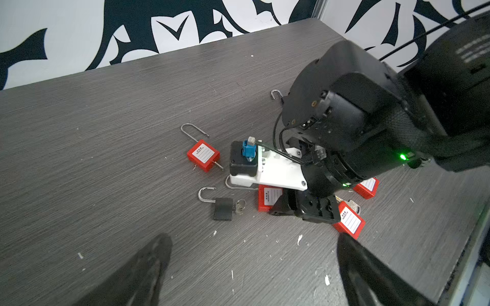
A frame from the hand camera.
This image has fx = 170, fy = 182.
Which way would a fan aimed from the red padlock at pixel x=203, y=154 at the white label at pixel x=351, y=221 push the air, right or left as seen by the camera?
right
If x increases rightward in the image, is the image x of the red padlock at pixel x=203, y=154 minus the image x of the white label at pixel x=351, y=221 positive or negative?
negative
